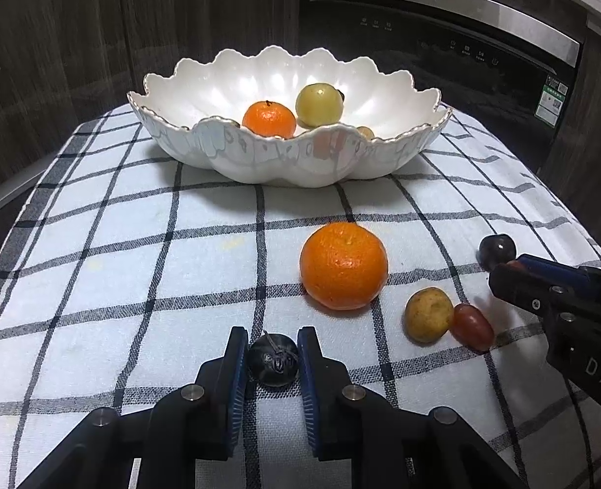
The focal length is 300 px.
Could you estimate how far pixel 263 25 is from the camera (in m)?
0.562

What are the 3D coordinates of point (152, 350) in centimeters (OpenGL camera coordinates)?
(-7.1, -5.1, -12.6)

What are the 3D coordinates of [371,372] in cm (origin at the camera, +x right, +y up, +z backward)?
(3.4, -5.8, -12.9)

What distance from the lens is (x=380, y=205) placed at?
0.221m

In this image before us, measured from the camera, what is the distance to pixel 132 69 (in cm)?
40.8

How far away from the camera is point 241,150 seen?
16.2 cm

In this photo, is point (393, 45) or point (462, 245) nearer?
point (462, 245)

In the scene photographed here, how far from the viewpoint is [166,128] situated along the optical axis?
6.55 inches

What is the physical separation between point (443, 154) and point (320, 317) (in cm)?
24.5

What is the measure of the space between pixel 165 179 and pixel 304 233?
12.6cm

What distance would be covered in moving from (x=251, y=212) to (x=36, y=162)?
0.447 meters

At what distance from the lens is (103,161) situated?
0.243 metres

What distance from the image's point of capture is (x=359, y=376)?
127 mm

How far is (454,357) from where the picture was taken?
13.4 cm

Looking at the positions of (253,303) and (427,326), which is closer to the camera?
(427,326)

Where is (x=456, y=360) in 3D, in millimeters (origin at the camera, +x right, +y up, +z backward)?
(82, -58, -133)

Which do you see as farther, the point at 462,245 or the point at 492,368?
the point at 462,245

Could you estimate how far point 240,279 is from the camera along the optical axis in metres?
0.163

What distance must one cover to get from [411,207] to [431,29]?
449mm

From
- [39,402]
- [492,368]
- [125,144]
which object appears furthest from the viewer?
[125,144]

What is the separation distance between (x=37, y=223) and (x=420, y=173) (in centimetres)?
33.9

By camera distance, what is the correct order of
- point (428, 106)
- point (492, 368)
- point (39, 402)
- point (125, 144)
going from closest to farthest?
point (39, 402)
point (492, 368)
point (428, 106)
point (125, 144)

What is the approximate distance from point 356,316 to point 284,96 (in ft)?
0.972
